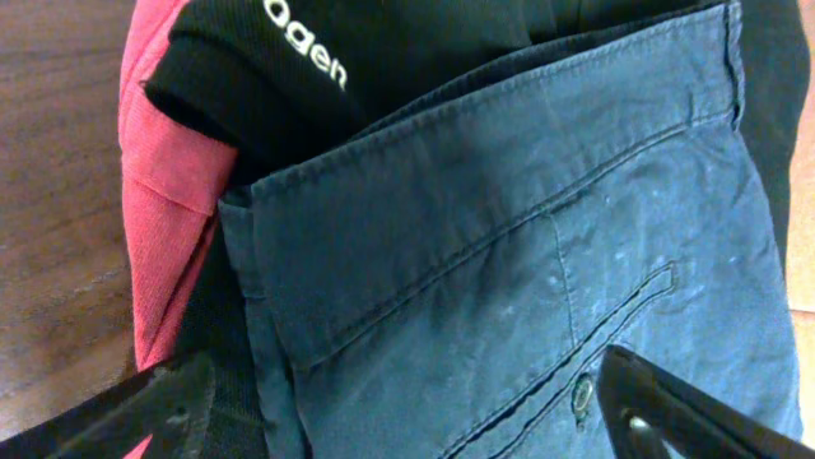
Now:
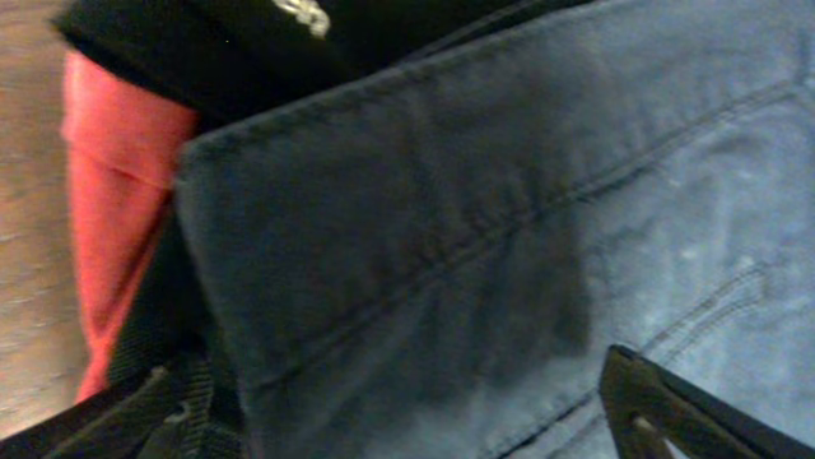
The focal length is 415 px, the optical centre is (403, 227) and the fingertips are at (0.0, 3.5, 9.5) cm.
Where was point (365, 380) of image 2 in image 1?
[386, 363]
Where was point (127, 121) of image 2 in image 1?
[181, 159]
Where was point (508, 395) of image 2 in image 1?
[494, 375]
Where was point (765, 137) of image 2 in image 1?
[668, 164]
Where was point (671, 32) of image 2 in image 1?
[600, 87]
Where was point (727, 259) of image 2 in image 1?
[646, 259]
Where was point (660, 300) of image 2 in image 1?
[601, 292]
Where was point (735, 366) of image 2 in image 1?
[655, 343]
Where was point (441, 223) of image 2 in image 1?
[441, 239]
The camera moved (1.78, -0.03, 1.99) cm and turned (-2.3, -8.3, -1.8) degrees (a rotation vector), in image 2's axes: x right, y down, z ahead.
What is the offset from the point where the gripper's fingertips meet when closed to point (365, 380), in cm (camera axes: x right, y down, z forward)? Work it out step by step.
Match in image 1: (386, 363)
Lens distortion: small
With the camera's turn undone = (386, 363) rotated by (2.3, 8.3, 1.8) degrees = (442, 346)
Parallax in x = 442 - 365 = 77 px
Pixels from centre = 442 - 403 = 39 px
Depth = (focal length * move right - pixels from centre * move ahead) / parallax = (415 * 1.78 - 39 * 1.99) / 77 = (738.7 - 77.61) / 77 = 661.09 / 77 = 8.6 cm
Right of the camera = (x - centre x) * depth / focal length = (365 - 403) * 8.6 / 415 = -0.8 cm
Down from the camera = (y - centre y) * depth / focal length = (380 - 227) * 8.6 / 415 = 3.2 cm
From the fingertips = (right, down, depth) - fingertips = (-0.8, 3.2, 8.6) - (0.0, 3.5, 9.5) = (-0.8, -0.3, -0.9) cm
Would closing now pinch that exact spot? yes
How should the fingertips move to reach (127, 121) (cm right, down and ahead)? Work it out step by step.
Match in image 1: (181, 159)
Lens distortion: small
With the camera's turn undone = (181, 159) rotated by (2.3, 8.3, 1.8) degrees = (254, 141)
Parallax in x = 254 - 127 = 127 px
Pixels from centre = 254 - 403 = -149 px
Depth = (focal length * move right - pixels from centre * move ahead) / parallax = (415 * 1.78 - (-149) * 1.99) / 127 = (738.7 - (-296.51)) / 127 = 1035.21 / 127 = 8.2 cm
Right of the camera = (x - centre x) * depth / focal length = (127 - 403) * 8.2 / 415 = -5.5 cm
Down from the camera = (y - centre y) * depth / focal length = (121 - 227) * 8.2 / 415 = -2.1 cm
From the fingertips = (right, down, depth) - fingertips = (-5.5, -2.1, 8.2) - (0.0, 3.5, 9.5) = (-5.5, -5.6, -1.3) cm
Would closing now pinch that exact spot? no
